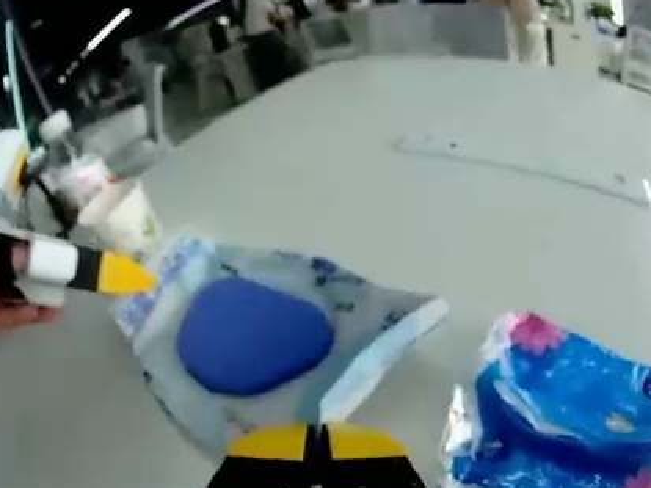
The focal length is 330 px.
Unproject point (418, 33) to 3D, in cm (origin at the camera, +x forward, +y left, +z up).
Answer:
(83.0, -28.4, 63.5)

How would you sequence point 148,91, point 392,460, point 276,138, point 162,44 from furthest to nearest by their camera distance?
point 162,44 > point 148,91 > point 276,138 > point 392,460

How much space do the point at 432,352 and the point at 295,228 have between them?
15.8 centimetres

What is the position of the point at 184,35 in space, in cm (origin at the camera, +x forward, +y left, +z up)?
(353.6, 180.9, 285.7)

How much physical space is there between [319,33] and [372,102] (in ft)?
7.997

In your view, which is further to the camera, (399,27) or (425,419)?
(399,27)

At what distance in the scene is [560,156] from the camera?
0.287m

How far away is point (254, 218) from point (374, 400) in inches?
8.12

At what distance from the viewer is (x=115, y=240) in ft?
0.775

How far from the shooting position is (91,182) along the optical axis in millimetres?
258

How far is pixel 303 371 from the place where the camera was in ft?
0.464

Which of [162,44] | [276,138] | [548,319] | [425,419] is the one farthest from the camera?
[162,44]

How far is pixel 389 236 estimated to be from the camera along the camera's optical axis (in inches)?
9.70

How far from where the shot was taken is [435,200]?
0.269m

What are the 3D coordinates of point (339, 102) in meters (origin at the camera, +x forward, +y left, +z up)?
(0.544, -0.027, 0.246)

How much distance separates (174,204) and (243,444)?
36.1 centimetres

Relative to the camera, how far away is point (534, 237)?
0.212m

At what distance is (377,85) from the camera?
0.593m

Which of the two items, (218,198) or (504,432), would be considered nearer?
(504,432)

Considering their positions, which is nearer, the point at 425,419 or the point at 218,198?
the point at 425,419

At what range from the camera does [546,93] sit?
17.67 inches

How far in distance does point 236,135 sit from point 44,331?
0.419 m

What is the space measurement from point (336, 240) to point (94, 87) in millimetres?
4854
